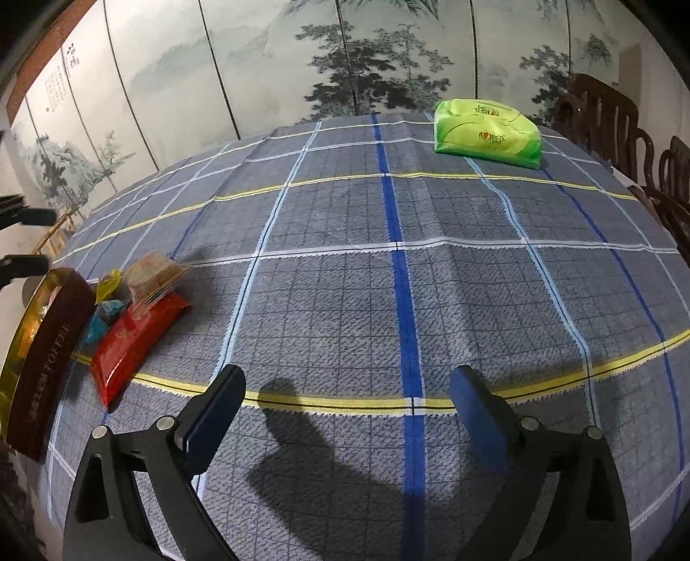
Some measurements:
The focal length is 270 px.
- please estimate depth for point (377,395)
- Roughly 11.8 cm from the viewpoint.
- Compute the depth of point (383,206) in camera coordinates.
- Point (383,206) sits about 21.3 cm away.
- What's the camera's distance to point (437,190)?
- 21.9 cm.
- Can you see whether point (378,469) or point (495,288) is farther from the camera?
- Point (495,288), by depth.
- How far is point (241,436) from where the picture was taken?
- I'd estimate 11.1 cm.
